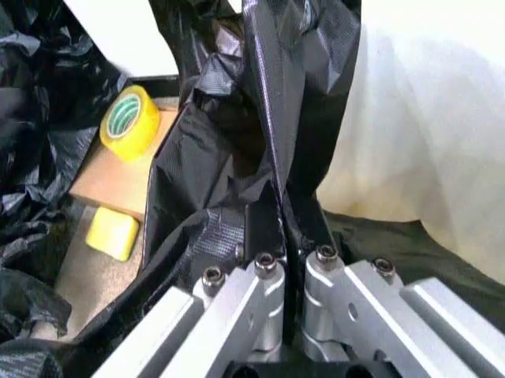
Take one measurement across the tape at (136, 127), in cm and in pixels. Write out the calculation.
Actual span ≈ 12.2 cm
Edges: (110, 106), (152, 140)
Span in the image = √((152 - 110)² + (140 - 106)²) = 54 px
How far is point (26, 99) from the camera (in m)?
0.507
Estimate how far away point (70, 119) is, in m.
0.576
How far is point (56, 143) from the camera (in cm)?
55.4
